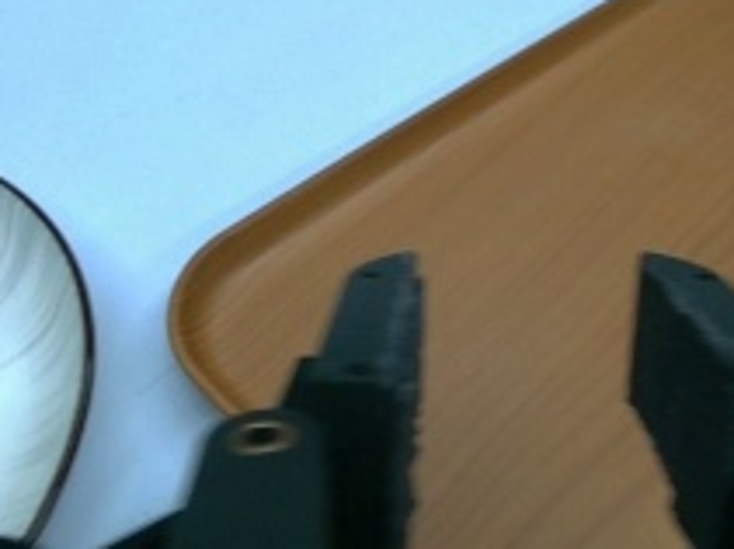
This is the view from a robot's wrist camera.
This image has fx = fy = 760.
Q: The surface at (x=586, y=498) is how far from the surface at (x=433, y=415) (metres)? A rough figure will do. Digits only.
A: 0.04
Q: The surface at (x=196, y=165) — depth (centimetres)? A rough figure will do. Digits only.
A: 26
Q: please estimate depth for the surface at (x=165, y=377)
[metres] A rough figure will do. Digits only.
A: 0.21
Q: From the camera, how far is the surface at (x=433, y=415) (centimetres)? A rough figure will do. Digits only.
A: 19
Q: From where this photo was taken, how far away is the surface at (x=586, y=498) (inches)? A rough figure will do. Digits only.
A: 7
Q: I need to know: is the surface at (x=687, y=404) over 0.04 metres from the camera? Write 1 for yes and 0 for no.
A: 1
